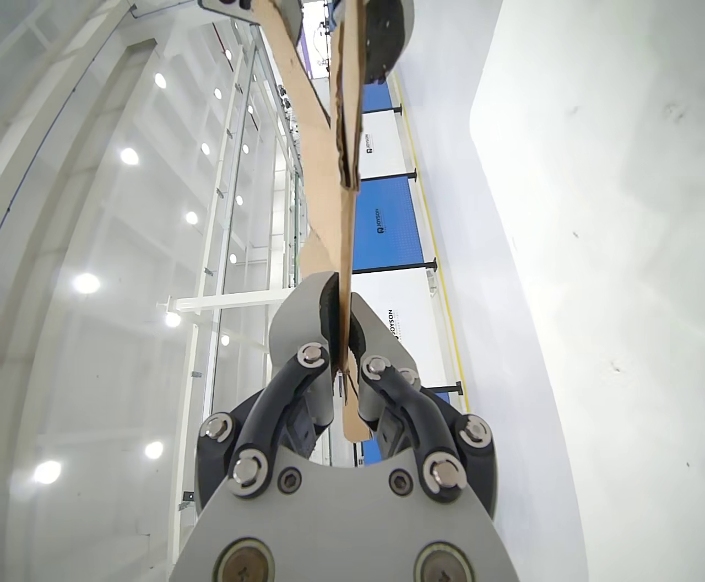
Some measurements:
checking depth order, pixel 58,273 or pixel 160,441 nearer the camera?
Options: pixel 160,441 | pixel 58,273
pixel 58,273
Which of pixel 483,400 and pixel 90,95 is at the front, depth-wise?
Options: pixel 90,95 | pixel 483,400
pixel 483,400
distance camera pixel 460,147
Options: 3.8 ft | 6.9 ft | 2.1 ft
6.9 ft
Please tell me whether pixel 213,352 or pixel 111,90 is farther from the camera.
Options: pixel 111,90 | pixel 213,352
pixel 111,90
